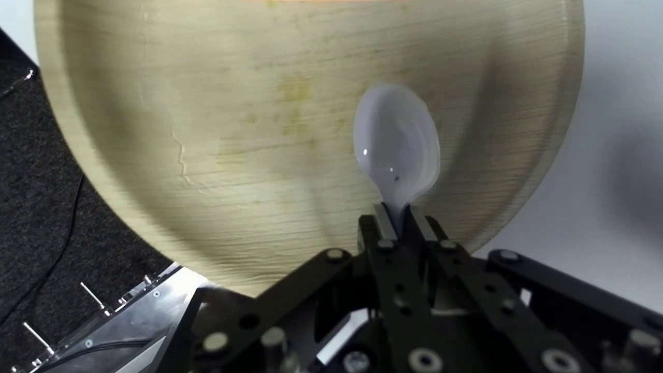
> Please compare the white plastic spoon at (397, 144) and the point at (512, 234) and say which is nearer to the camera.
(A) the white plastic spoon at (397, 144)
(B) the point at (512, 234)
A
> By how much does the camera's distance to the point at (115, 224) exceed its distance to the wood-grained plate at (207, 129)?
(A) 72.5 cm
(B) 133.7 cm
A
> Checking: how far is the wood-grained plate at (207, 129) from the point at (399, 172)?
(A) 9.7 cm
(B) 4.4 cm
A
